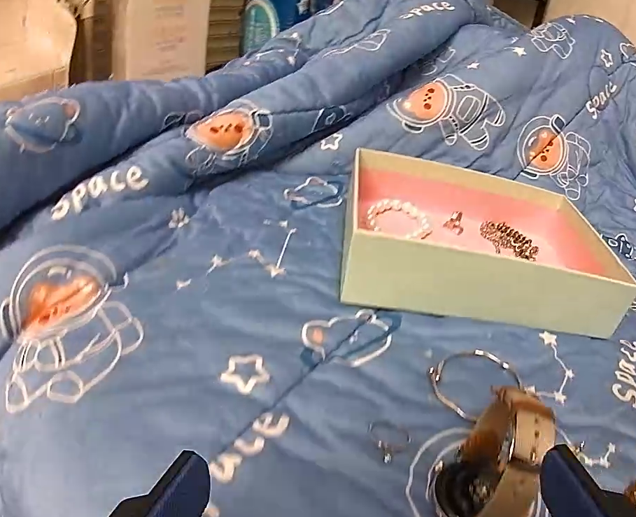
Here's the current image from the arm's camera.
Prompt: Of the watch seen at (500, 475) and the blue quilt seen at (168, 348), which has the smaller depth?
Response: watch

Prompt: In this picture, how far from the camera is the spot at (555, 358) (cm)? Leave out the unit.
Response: 22.7

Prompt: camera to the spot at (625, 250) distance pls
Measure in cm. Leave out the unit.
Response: 38.7

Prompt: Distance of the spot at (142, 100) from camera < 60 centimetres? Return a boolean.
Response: true

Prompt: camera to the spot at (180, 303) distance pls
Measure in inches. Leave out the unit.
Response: 8.8

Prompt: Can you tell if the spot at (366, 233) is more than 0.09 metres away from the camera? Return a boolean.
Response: true

